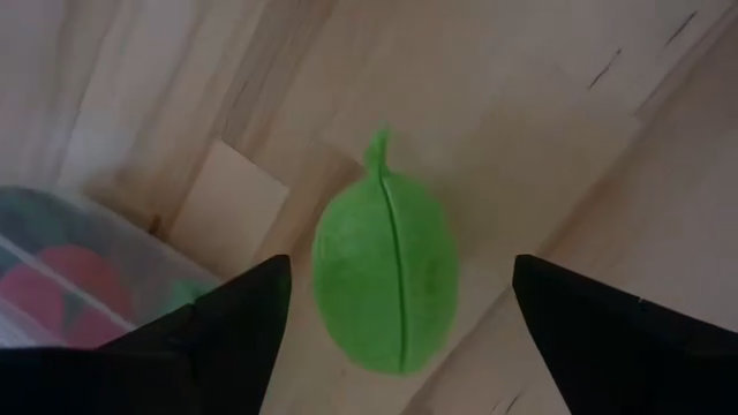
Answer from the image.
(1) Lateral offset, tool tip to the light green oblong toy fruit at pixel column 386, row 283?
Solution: Left: 0.5 cm
